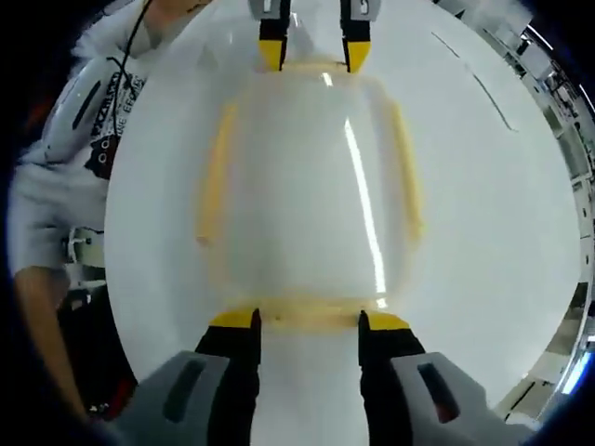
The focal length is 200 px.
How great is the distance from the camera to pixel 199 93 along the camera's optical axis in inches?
5.85

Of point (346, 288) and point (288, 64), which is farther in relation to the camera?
point (288, 64)

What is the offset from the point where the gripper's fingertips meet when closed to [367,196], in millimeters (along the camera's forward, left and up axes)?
(2, -29, 76)

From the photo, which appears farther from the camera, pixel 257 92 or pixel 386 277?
pixel 257 92

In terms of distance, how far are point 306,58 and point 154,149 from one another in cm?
18.5

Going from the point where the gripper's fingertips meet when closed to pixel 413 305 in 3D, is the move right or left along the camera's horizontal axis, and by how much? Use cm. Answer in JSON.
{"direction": "right", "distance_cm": 6.3}

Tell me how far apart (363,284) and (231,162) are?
0.128 meters

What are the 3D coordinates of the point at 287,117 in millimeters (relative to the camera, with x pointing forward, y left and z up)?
(140, 17, 88)

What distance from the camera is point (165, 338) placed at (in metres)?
0.111

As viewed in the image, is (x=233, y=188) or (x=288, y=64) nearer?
(x=233, y=188)

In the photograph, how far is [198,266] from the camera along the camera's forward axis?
12.2 cm

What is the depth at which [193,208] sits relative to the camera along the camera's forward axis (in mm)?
128

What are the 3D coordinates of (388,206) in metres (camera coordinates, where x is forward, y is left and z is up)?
(0.129, -0.055, 0.014)

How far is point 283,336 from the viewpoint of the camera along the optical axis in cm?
11.5

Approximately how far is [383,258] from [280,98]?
0.155 metres

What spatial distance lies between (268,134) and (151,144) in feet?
0.431

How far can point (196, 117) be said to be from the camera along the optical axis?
14.2 centimetres

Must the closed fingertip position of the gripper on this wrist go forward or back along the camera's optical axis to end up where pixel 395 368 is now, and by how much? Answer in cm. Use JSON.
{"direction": "back", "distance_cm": 7.6}

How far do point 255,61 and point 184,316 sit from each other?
0.258 metres

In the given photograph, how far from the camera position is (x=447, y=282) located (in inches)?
4.74

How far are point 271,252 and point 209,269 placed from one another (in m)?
0.047

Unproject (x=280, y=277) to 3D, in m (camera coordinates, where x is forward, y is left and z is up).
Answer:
(0.121, 0.018, -0.032)

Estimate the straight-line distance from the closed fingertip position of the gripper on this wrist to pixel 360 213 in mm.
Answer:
68

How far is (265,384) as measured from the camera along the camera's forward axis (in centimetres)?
10.8

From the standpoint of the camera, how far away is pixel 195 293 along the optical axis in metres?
0.119
